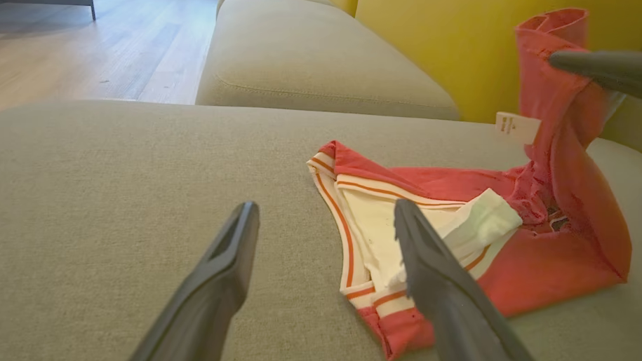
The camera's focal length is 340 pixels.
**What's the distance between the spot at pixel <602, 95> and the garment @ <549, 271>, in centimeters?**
13.8

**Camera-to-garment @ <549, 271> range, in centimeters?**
26.7

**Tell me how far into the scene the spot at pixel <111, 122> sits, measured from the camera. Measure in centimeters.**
37.5

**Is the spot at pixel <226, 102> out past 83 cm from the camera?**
No

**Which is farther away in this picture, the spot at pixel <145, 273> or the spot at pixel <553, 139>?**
spot at pixel <553, 139>

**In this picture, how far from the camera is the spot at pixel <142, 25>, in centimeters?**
202.2

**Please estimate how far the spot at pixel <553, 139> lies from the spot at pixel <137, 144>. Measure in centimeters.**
36.7

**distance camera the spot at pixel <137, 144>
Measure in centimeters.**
33.9

